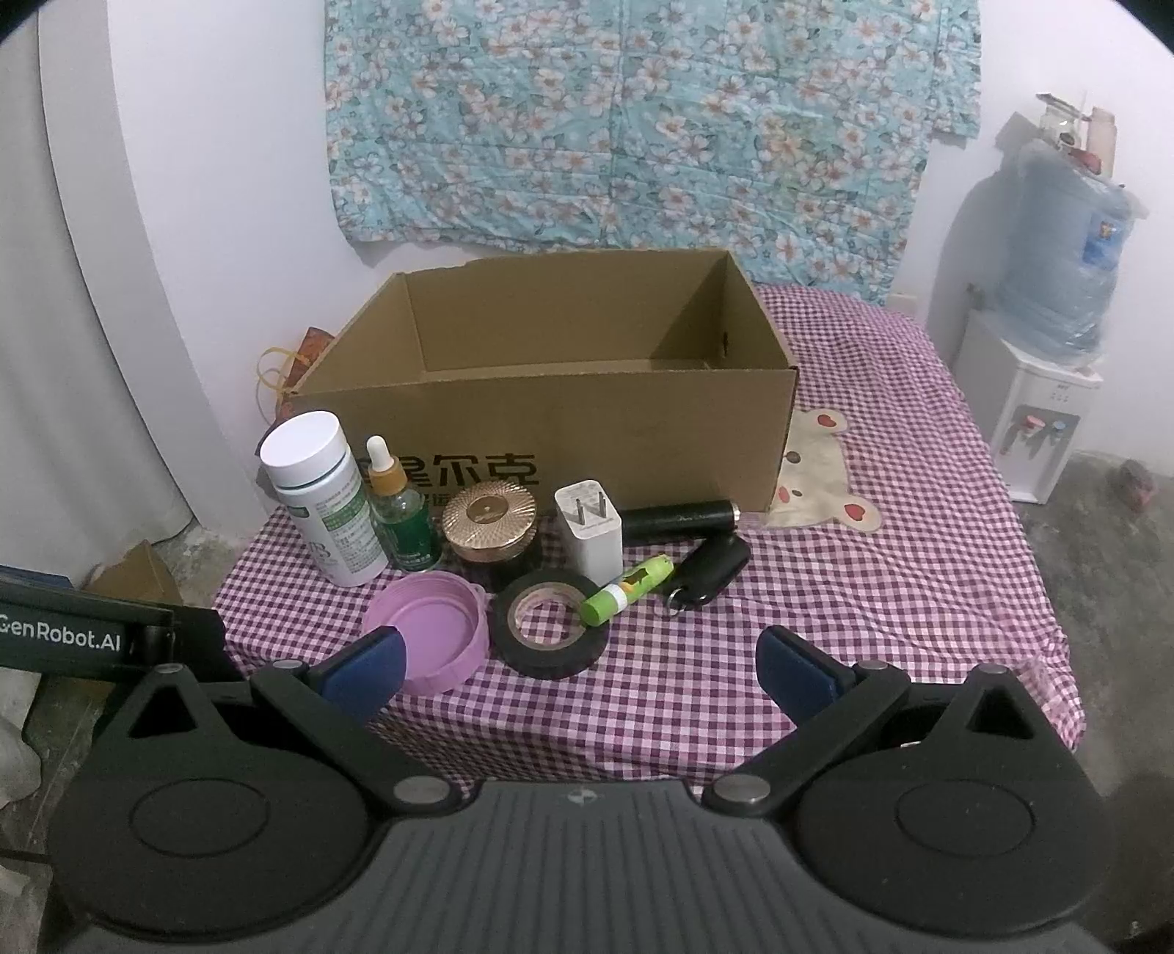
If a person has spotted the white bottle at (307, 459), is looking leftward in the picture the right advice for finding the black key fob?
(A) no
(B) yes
(A)
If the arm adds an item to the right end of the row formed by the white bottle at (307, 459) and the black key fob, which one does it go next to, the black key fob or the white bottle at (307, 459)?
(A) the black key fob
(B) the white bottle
(A)
